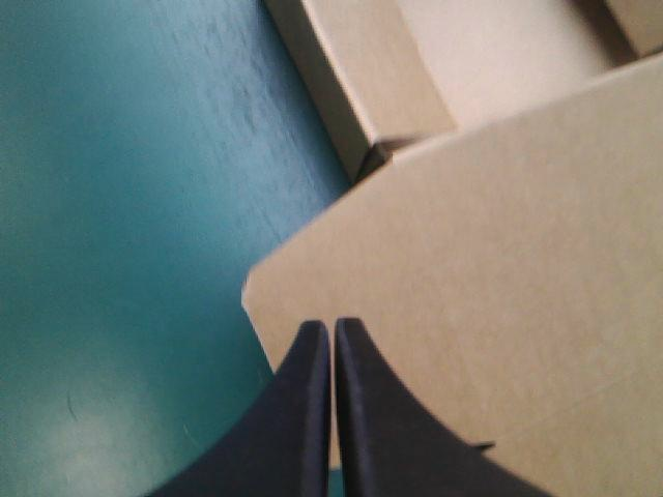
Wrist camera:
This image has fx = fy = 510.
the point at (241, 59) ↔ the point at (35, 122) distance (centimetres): 14.8
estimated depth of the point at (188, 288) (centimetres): 33.9
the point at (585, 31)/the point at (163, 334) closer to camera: point at (163, 334)
